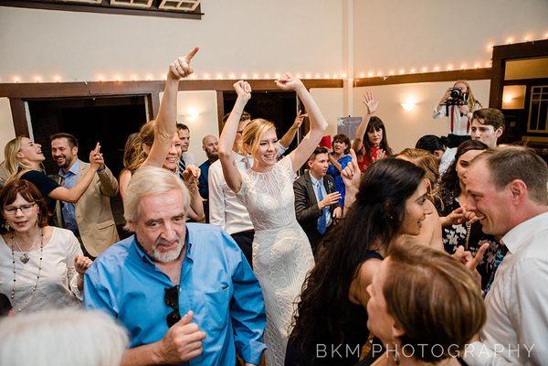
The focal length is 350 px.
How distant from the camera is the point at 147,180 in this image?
139cm

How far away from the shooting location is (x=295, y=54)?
6852 mm

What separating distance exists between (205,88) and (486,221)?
5310mm

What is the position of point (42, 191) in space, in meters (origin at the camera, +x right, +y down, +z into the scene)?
(-1.77, 0.07, 2.69)

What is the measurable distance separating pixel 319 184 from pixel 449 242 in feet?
4.52

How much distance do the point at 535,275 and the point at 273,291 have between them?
59.9 inches

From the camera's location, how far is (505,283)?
47.4 inches

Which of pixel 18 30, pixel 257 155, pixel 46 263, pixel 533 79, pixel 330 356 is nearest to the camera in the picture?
pixel 330 356

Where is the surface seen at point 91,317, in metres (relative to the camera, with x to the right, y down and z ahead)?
(-0.44, 0.32, 0.84)

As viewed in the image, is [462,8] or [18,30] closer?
[18,30]

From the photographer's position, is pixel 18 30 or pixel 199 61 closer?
pixel 18 30

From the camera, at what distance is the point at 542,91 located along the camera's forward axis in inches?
287

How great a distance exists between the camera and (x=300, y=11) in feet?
22.3

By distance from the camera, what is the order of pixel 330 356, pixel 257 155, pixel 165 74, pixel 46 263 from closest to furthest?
pixel 330 356 → pixel 46 263 → pixel 257 155 → pixel 165 74

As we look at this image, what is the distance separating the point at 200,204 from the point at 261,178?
57 centimetres

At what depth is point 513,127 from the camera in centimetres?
743

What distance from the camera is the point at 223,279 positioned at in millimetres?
1502

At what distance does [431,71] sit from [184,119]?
14.5 ft

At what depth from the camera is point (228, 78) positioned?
621cm

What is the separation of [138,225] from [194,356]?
532 millimetres

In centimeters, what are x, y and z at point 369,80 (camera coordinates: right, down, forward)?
(197, -210, 726)

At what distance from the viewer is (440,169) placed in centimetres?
374

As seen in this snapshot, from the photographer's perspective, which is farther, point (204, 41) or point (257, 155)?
point (204, 41)
